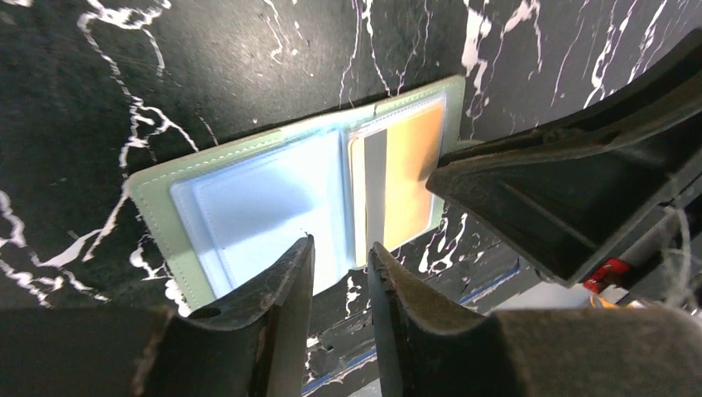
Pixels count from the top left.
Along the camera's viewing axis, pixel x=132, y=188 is 126 mm out.
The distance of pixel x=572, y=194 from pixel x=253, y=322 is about 143 mm.
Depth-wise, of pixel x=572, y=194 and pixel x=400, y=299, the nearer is pixel x=400, y=299.
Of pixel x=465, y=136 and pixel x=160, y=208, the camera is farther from pixel x=465, y=136.
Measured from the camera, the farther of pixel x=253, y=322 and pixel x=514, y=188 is pixel x=514, y=188.
